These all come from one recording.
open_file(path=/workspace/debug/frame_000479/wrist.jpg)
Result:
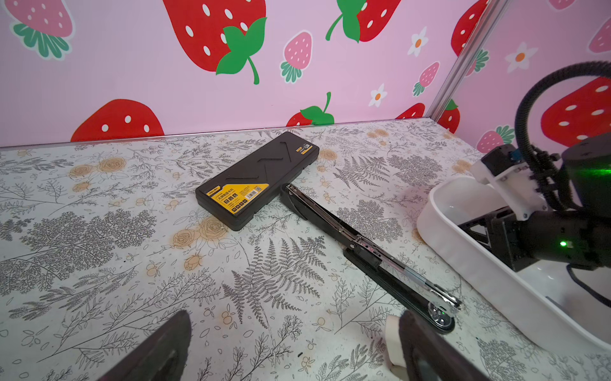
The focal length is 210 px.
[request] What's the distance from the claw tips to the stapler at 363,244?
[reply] 22.8 centimetres.
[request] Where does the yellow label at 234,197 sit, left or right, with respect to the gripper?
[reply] Left.
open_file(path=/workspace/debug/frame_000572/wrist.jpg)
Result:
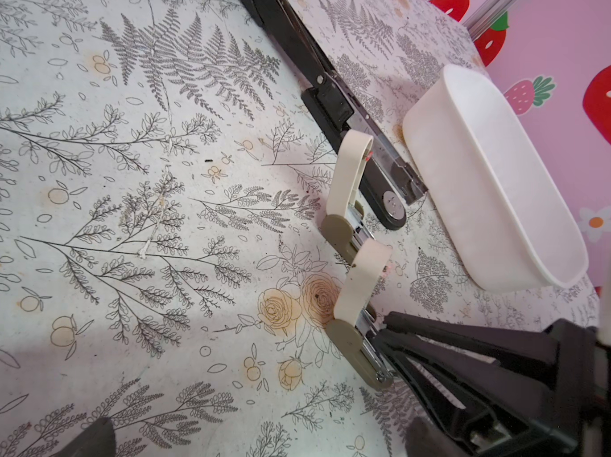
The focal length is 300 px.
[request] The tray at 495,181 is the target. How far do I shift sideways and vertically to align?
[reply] 22.1 centimetres right; 2.6 centimetres up.
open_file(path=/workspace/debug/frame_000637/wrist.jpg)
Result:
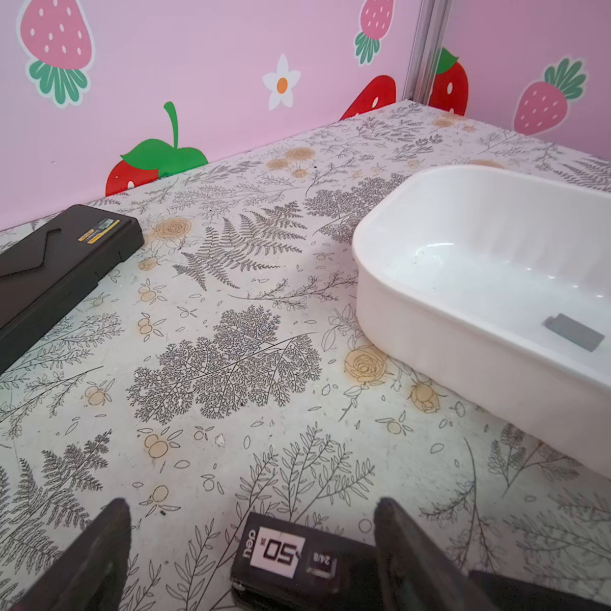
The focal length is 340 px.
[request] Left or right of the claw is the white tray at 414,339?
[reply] Right.
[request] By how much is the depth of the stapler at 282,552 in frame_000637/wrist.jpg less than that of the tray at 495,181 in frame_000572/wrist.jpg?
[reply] 14.5 centimetres.
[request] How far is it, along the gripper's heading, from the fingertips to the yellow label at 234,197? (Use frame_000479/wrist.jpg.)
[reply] 22.9 centimetres.
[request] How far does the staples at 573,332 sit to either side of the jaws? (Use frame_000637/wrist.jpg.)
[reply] 21.3 centimetres right.
